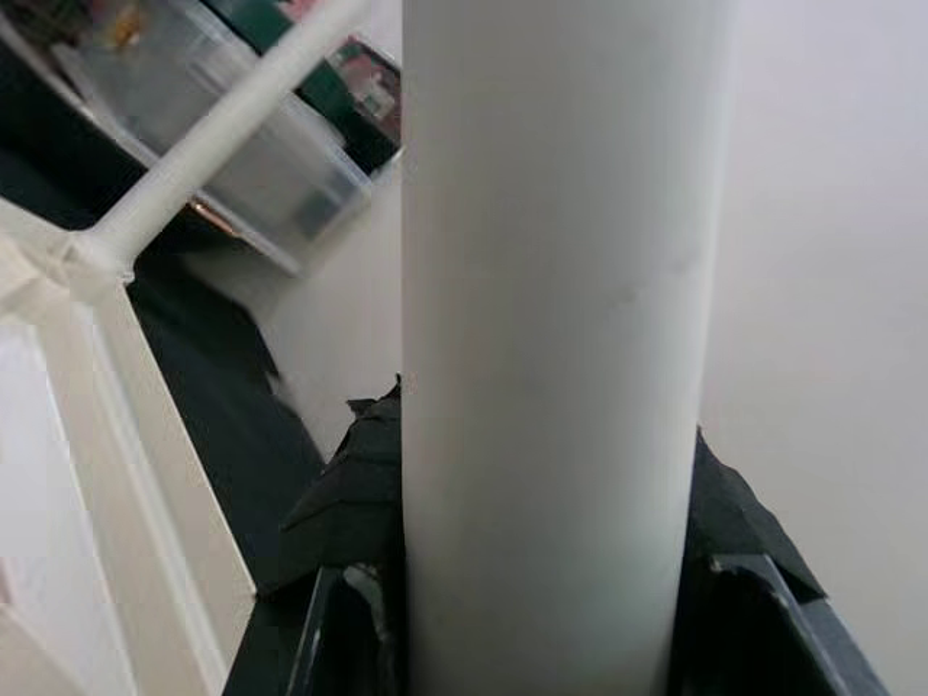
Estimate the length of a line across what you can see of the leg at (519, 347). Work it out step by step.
True size ≈ 3.1 cm
Opposite edges: (403, 346), (705, 349)
Apparent size = √((705 - 403)² + (349 - 346)²) = 302 px
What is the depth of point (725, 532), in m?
0.061
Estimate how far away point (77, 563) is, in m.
0.283
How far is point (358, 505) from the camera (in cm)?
6.4
